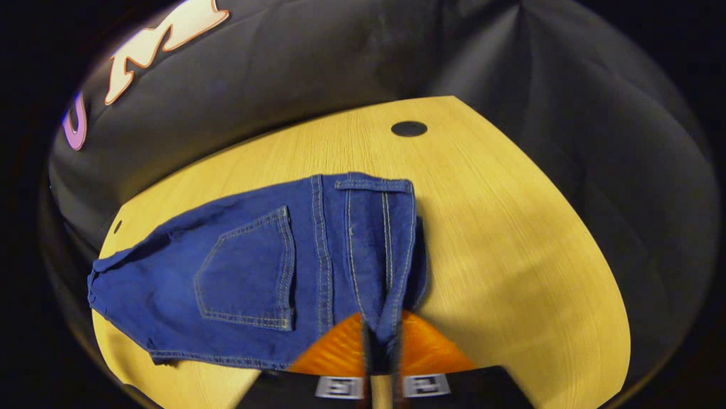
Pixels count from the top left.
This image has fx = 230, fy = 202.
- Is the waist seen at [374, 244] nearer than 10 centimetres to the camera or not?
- Nope.
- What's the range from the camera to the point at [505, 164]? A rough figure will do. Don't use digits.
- Twenty-four centimetres.
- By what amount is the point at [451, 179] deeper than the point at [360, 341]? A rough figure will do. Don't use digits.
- Fourteen centimetres.
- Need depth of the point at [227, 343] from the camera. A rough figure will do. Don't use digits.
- Thirteen centimetres.
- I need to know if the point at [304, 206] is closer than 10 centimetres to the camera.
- Nope.
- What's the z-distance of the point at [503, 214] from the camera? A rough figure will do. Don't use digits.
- Nineteen centimetres.
